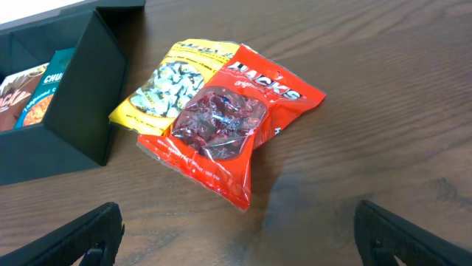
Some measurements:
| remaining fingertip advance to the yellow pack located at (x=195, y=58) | 22.4 cm |
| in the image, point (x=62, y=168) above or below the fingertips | above |
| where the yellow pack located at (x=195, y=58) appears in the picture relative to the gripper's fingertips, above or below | above |
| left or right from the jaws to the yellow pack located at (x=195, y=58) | left |
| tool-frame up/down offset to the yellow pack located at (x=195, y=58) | up: 3.2 cm |
